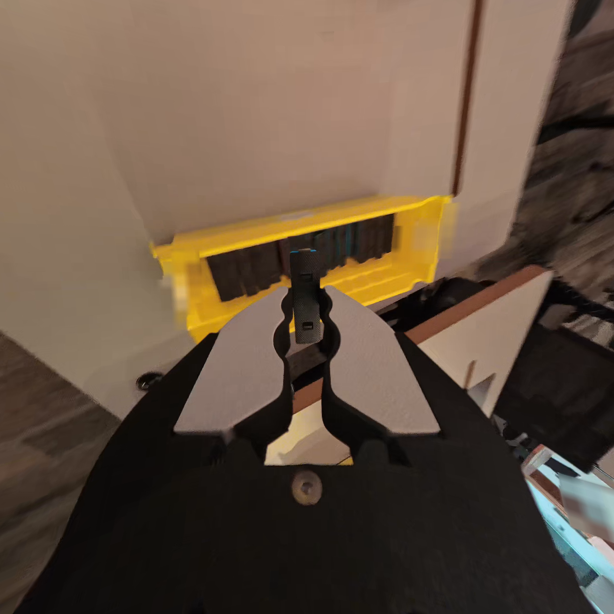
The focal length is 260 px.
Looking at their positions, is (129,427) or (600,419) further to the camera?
(600,419)

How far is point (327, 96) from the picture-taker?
0.269m

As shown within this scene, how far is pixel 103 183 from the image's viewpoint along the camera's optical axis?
8.99 inches

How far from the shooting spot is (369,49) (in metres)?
0.263

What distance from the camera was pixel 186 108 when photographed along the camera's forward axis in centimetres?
22.8

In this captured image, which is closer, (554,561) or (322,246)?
(554,561)

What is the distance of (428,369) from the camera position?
80mm

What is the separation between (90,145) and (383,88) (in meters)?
0.296

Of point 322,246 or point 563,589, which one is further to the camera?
point 322,246

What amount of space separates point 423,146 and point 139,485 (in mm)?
430

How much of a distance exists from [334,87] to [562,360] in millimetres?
1288

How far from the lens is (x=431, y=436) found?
6.2 cm

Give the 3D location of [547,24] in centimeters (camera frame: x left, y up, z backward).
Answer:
(-31.0, 36.4, -33.2)

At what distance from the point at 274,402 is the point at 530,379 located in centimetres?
138.8

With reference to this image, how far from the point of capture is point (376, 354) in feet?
0.280

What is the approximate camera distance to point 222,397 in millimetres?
71

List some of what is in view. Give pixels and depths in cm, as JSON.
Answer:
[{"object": "yellow bin", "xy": [358, 279], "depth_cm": 33.4}, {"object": "black battery", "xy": [305, 299], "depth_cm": 13.9}]

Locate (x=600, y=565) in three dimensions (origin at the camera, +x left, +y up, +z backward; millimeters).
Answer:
(-4454, -3916, -3906)
